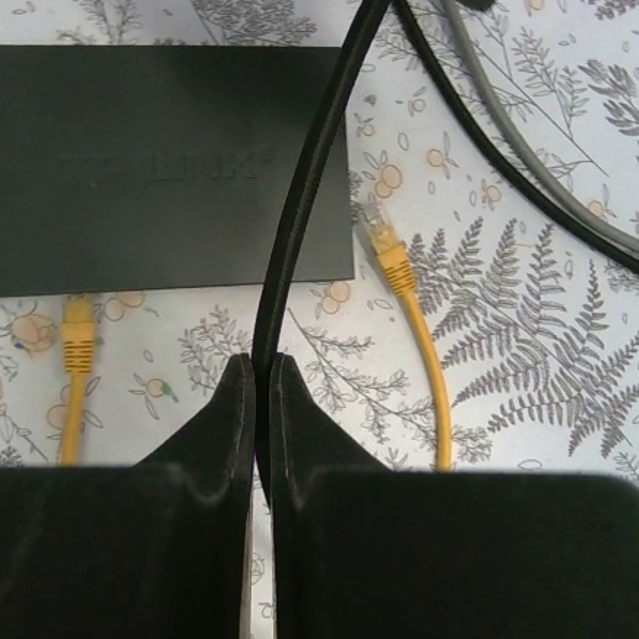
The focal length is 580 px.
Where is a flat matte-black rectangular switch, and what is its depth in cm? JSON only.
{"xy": [146, 142], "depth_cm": 23.1}
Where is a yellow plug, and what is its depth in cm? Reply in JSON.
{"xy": [78, 338], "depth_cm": 23.4}
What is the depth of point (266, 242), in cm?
23.8
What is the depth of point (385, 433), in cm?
27.0
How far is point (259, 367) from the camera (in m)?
0.131
